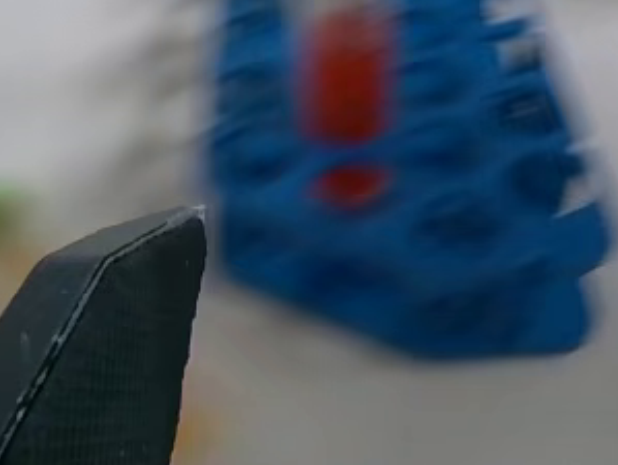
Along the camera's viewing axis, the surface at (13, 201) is 30 centimetres out.
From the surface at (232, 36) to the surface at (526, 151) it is 13 centimetres.
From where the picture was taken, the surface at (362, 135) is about 26 centimetres away.
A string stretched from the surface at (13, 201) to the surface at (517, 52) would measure 19 centimetres.
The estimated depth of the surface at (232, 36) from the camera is 32 centimetres.
